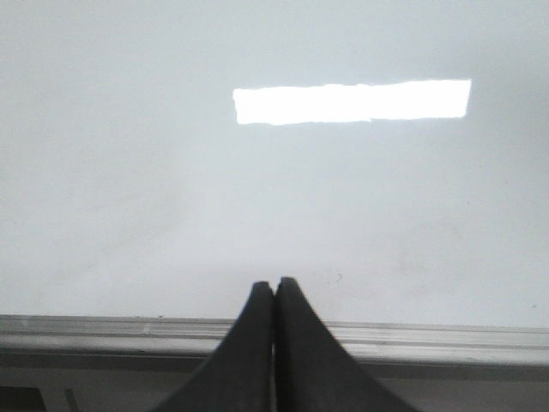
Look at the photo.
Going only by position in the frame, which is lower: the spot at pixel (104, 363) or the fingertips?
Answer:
The spot at pixel (104, 363).
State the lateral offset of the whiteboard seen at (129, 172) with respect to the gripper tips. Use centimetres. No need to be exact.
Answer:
9 centimetres to the left.
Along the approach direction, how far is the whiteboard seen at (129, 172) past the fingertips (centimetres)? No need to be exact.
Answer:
16 centimetres.
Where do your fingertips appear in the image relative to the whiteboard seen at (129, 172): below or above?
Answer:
Below.
